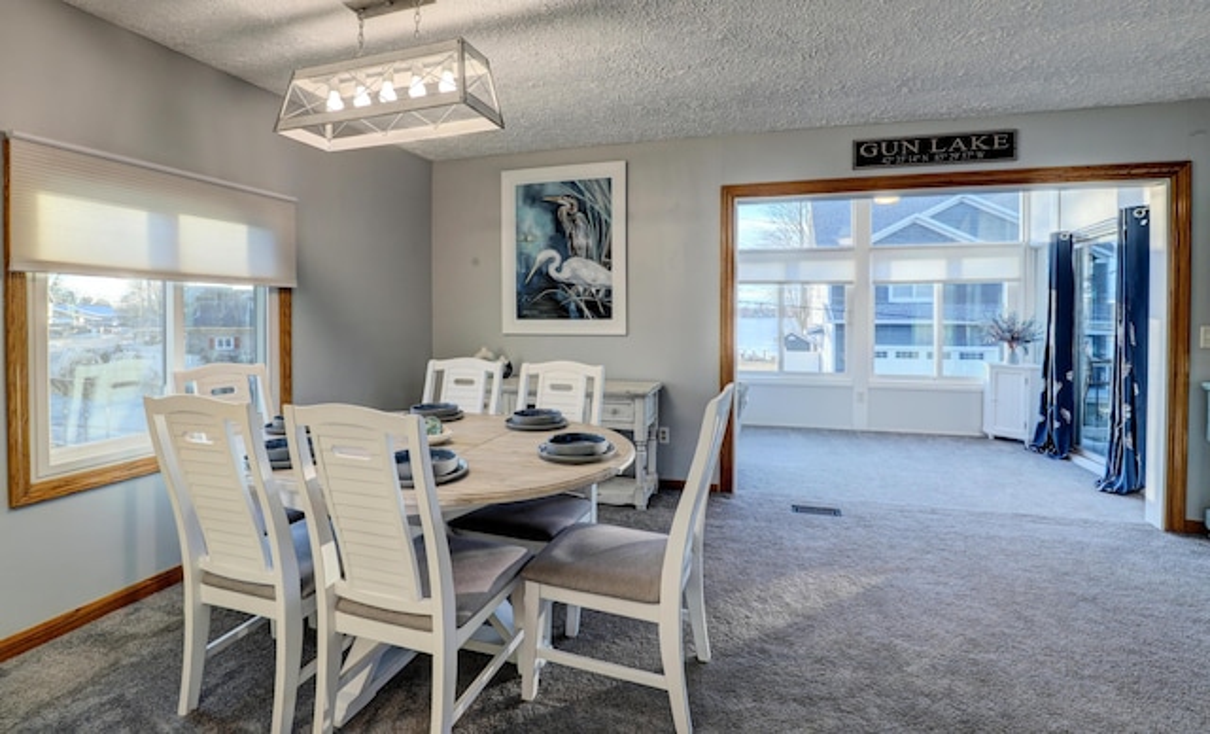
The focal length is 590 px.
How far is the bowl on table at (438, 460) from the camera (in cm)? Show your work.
Opposite edges: (396, 465), (459, 460)
Physical size ≈ 19.3 cm
Size in the image = √((459 - 396)² + (465 - 460)²) = 63 px
Distance from the camera = focal length · physical size / size in the image = 590 · 19.3 / 63 = 180.7 cm
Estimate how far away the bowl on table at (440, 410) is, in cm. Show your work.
Opposite edges: (411, 411), (463, 411)
Physical size ≈ 24.1 cm
Size in the image = 463 - 411 = 52 px
Distance from the camera = focal length · physical size / size in the image = 590 · 24.1 / 52 = 273.4 cm
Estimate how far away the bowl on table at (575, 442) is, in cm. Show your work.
Opposite edges: (540, 445), (610, 445)
Physical size ≈ 23.7 cm
Size in the image = 610 - 540 = 70 px
Distance from the camera = focal length · physical size / size in the image = 590 · 23.7 / 70 = 199.8 cm
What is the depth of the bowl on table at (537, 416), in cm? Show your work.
Opposite edges: (510, 417), (566, 420)
Physical size ≈ 24.3 cm
Size in the image = √((566 - 510)² + (420 - 417)²) = 56 px
Distance from the camera = focal length · physical size / size in the image = 590 · 24.3 / 56 = 256.0 cm
